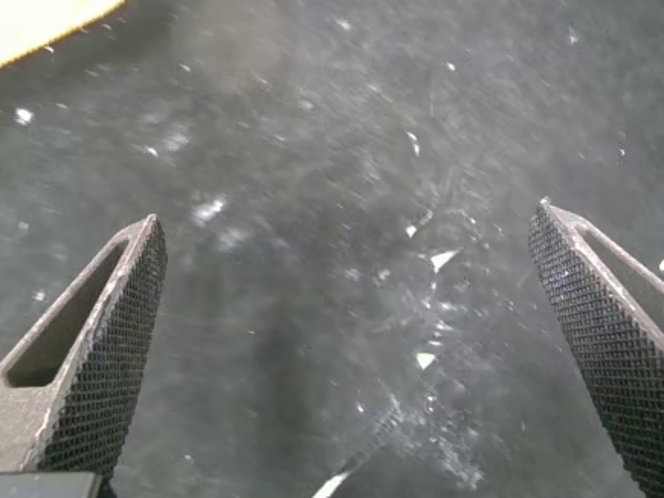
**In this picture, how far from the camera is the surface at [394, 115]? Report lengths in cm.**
24.9 cm

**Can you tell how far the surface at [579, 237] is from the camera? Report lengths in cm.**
10.5 cm

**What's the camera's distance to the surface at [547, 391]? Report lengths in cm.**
22.1 cm

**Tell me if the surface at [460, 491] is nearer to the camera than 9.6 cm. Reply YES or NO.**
NO

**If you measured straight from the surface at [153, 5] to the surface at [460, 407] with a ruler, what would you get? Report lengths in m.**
0.235 m

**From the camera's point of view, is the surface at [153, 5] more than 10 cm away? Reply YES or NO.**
YES

